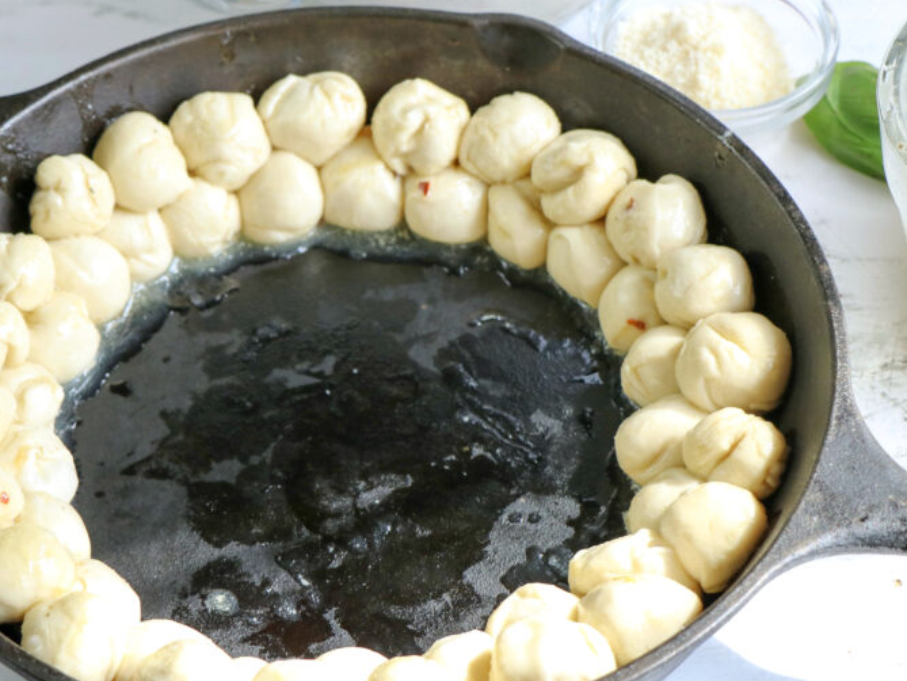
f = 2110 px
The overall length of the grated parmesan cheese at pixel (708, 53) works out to 6.6 centimetres.
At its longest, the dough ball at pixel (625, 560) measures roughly 3.3 centimetres.
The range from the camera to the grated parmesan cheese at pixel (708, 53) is 78.5 centimetres.
